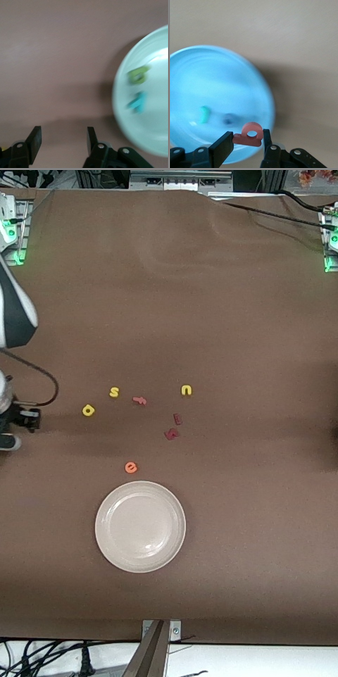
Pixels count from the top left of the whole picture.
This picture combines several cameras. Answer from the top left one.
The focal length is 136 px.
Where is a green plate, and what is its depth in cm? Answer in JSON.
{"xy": [156, 115], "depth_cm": 22.2}
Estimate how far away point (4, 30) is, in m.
0.211
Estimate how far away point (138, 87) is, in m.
0.216
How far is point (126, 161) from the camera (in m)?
0.096
